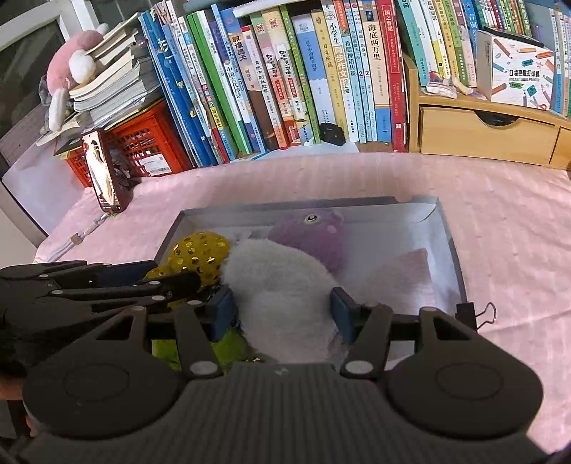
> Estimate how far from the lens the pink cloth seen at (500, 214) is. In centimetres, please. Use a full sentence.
Measured from the camera, the pink cloth seen at (500, 214) is 22.9 centimetres away.
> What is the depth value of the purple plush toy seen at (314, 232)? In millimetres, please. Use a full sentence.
From where the picture was taken, the purple plush toy seen at (314, 232) is about 238 millimetres away.
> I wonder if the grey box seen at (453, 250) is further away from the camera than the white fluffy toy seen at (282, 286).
yes
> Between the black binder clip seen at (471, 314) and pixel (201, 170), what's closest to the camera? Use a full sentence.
Comparing the black binder clip seen at (471, 314) and pixel (201, 170), the smaller distance from the camera belongs to the black binder clip seen at (471, 314).
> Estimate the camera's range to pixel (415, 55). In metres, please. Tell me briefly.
Pixel (415, 55) sits 0.263 metres from the camera.
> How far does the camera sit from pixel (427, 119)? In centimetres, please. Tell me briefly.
The range from the camera to pixel (427, 119) is 28.4 centimetres.
